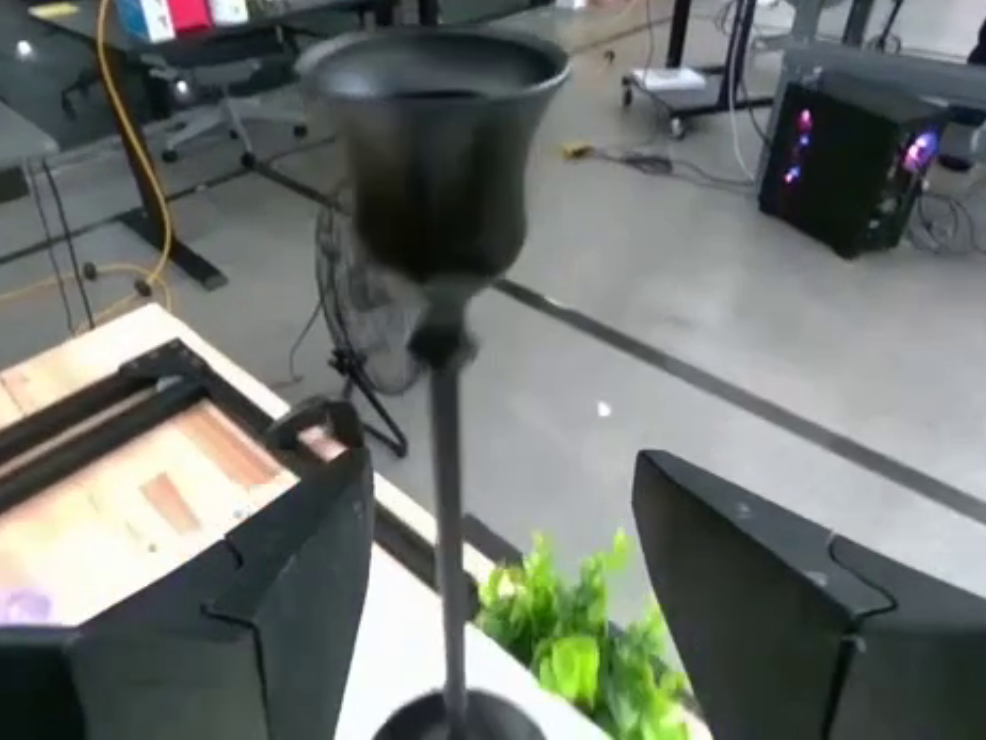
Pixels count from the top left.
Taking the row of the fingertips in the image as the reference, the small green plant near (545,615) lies below it.
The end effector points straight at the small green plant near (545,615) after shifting 2.8 cm right and 14.1 cm down.
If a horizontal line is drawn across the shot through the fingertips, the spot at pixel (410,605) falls below it.
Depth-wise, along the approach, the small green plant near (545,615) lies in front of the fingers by 13.3 cm.
